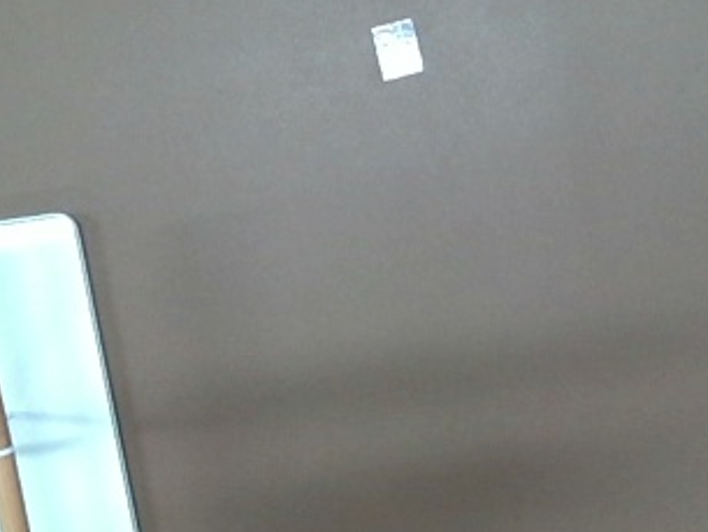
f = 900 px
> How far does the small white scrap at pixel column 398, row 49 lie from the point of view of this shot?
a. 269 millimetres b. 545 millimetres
b
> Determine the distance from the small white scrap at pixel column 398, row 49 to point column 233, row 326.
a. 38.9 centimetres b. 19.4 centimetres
b
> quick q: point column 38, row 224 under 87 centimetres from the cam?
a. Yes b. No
a
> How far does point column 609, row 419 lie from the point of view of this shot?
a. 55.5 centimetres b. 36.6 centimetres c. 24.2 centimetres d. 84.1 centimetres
a
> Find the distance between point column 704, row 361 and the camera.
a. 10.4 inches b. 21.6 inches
b
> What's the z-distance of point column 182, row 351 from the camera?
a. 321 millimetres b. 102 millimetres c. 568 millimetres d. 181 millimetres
c
